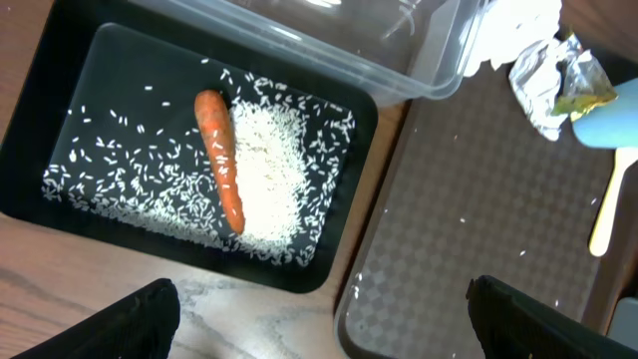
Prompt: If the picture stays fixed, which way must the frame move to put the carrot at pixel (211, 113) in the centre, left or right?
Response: Left

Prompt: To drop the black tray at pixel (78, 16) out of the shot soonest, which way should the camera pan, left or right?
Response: Right

